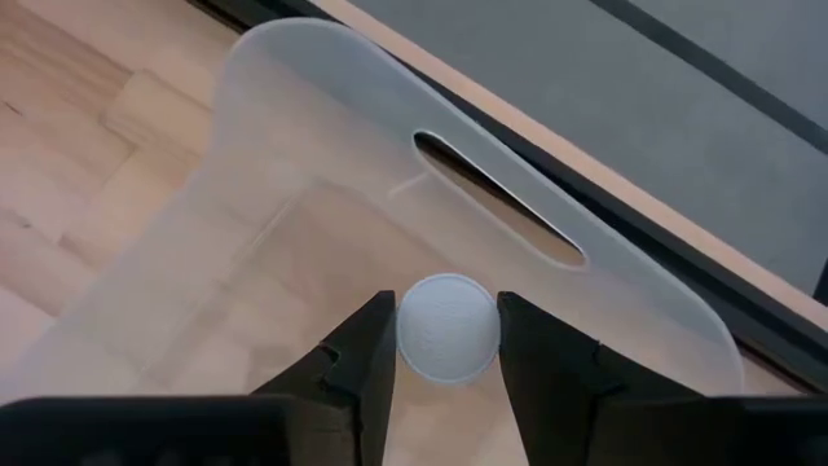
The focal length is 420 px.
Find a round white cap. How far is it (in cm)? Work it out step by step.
Position in the image: (445, 328)
Edge pixels: (448, 273), (448, 383)
Size in pixels = 383 - 273 = 110 px
Actual size ~ 2.5 cm
Distance = focal length * actual size / size in pixels = 420 * 2.5 / 110 = 9.5 cm
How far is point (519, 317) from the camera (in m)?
0.089
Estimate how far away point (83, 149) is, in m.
0.163
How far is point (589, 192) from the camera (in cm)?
18.2
